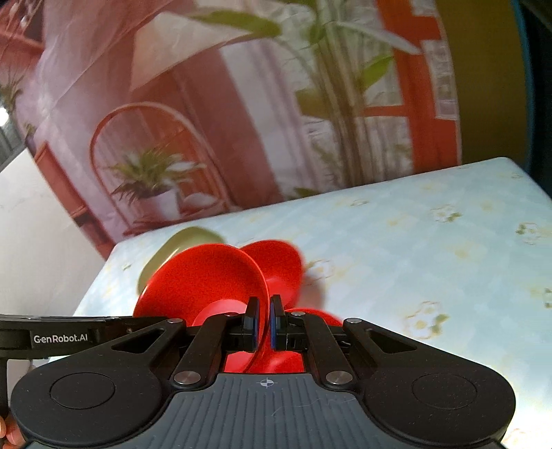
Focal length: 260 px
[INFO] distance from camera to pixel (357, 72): 0.35 meters
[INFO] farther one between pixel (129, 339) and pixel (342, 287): pixel (342, 287)
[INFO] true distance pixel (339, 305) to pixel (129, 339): 0.24 meters
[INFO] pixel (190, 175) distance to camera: 0.58 meters
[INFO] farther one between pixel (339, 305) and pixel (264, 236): pixel (264, 236)
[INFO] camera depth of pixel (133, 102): 0.46 meters
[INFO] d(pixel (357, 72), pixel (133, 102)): 0.47 meters
